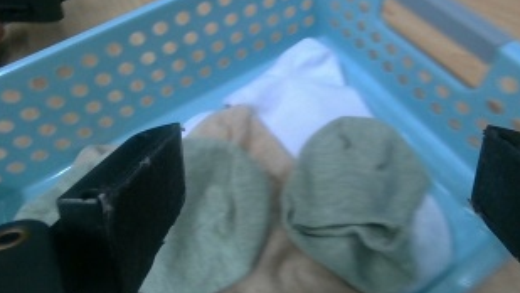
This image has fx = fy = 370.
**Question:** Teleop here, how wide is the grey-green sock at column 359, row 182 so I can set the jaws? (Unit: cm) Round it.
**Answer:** about 7 centimeters

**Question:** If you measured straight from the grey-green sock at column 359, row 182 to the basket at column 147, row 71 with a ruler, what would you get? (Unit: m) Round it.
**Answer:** about 0.15 meters

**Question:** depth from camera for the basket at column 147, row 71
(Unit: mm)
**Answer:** about 238 millimeters

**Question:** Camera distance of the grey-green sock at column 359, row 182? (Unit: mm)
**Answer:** about 186 millimeters

